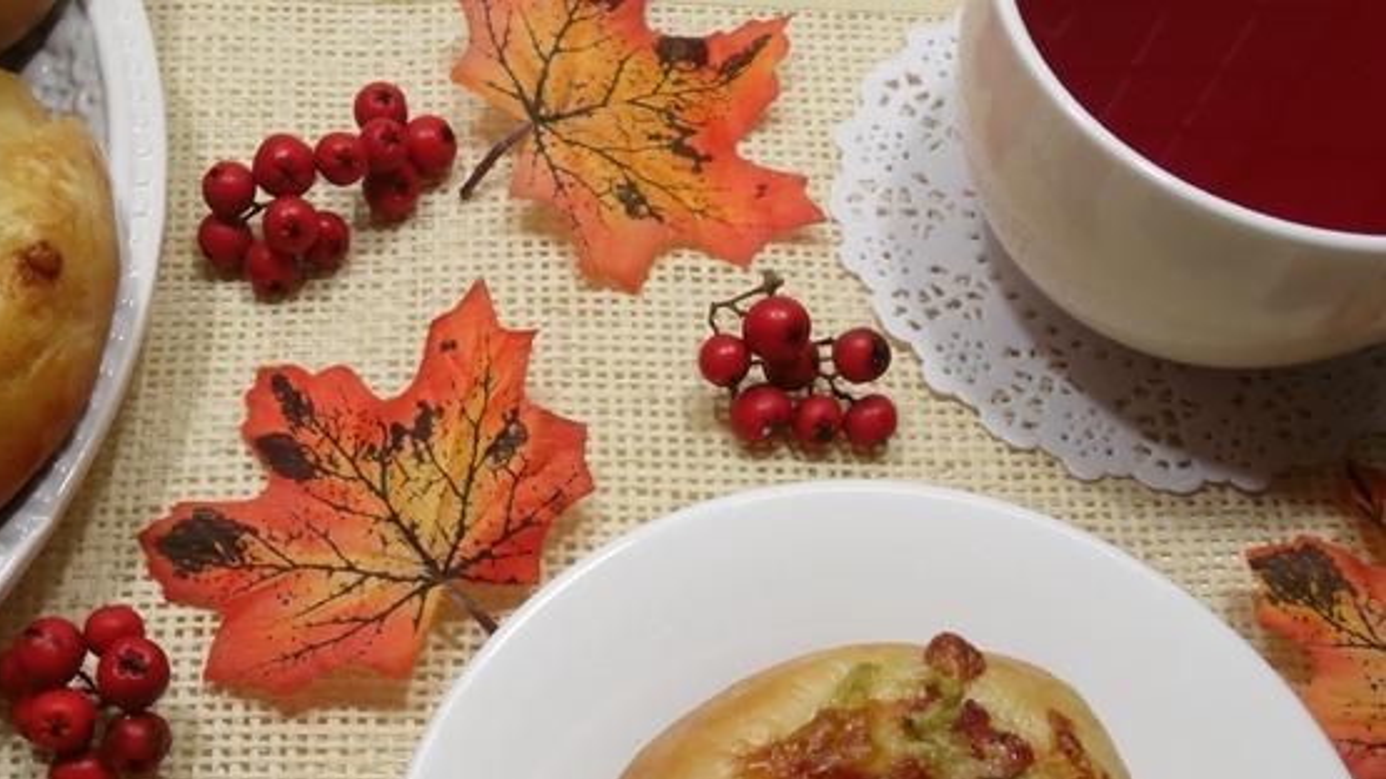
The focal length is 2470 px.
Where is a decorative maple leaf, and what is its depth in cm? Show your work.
Pixel: (373, 508)
Edge pixels: (208, 667), (528, 403)
Apparent size = sqrt((528 - 208)^2 + (667 - 403)^2) = 415 px
Actual size: about 6.7 cm
Distance from the camera = focal length * actual size / apparent size = 2470 * 6.7 / 415 = 39.9 cm
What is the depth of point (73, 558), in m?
0.402
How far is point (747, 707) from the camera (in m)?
0.341
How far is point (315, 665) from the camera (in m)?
0.388
